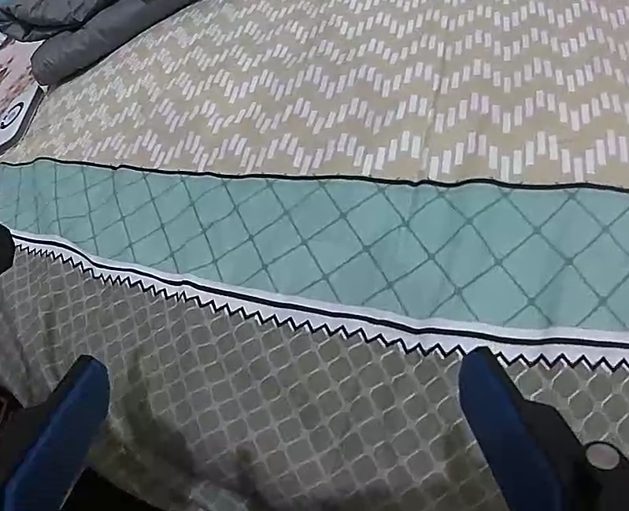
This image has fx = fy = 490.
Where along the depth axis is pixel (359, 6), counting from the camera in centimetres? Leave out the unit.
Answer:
35.8
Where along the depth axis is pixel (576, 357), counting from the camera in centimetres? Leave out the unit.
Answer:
17.7
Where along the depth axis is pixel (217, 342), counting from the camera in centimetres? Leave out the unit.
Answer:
24.2
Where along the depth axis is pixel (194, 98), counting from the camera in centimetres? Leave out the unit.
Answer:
35.8
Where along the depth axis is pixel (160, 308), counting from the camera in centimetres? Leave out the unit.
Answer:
26.5
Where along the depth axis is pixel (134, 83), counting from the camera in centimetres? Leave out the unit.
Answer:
39.0
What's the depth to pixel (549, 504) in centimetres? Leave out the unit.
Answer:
7.0
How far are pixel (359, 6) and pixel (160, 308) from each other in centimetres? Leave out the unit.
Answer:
28.2
